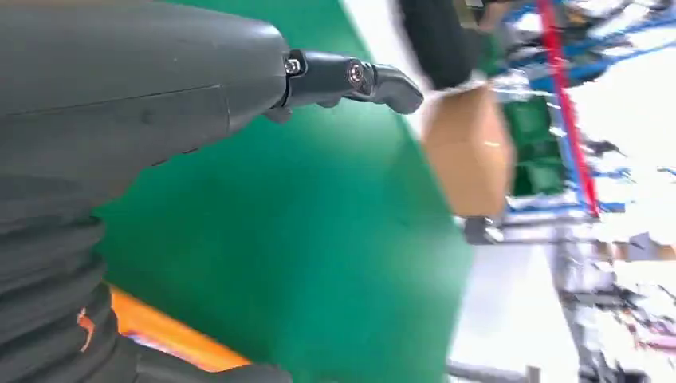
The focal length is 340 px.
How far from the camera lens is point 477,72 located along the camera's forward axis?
0.748 meters

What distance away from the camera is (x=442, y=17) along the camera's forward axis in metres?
0.692

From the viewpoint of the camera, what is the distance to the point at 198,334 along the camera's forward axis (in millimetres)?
316

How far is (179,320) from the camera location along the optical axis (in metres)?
0.306

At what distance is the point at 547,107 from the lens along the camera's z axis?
202.6 cm

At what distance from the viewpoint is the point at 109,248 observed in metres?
0.272
